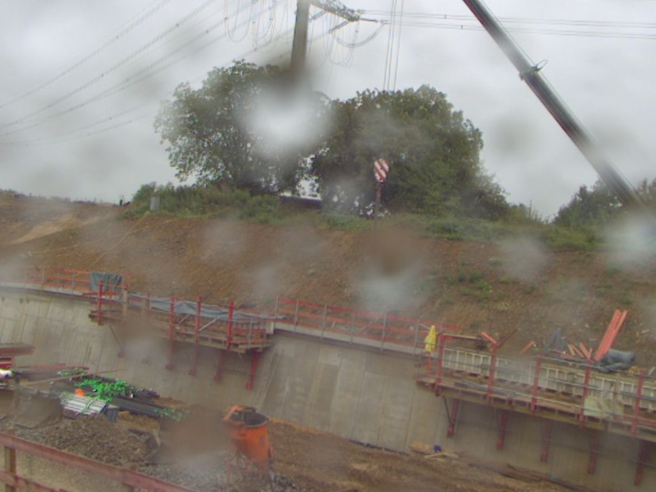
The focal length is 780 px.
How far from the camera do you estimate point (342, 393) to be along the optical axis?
34.9m

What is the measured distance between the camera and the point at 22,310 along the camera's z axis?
162 feet

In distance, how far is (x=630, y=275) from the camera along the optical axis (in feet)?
124

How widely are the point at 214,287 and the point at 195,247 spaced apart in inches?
290

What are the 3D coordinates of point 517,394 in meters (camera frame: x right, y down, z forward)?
(6.93, 5.25, 28.67)

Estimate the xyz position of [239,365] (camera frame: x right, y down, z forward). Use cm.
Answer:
(-439, 571, 3846)

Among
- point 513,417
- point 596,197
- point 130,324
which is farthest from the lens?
point 596,197

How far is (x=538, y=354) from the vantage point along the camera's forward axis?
3323 centimetres

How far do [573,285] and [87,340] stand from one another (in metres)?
27.0

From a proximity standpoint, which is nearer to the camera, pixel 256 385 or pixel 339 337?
pixel 339 337

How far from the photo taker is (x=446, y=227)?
46.5m

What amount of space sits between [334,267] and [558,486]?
863 inches

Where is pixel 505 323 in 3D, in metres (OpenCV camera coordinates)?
(8.12, 3.43, 36.01)

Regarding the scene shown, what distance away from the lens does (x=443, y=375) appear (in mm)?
31500

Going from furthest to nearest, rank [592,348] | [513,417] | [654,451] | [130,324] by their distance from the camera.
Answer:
[130,324] → [592,348] → [513,417] → [654,451]

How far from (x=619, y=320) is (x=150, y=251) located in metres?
31.9

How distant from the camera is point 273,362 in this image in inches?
1466

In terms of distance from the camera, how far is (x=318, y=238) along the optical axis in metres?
49.0

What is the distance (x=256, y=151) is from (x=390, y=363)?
3962 cm

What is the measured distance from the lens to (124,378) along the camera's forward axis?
4265 cm

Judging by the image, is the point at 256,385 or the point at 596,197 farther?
the point at 596,197

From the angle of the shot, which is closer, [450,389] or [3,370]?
[450,389]

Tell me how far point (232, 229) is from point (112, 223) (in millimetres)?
12782
